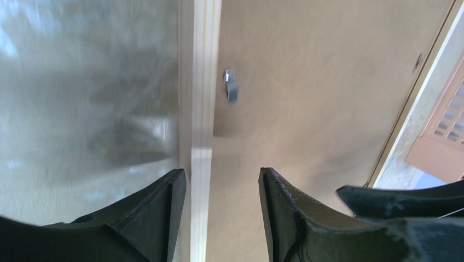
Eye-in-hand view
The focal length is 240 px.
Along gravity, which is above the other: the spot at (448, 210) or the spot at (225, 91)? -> The spot at (448, 210).
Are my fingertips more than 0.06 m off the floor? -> No.
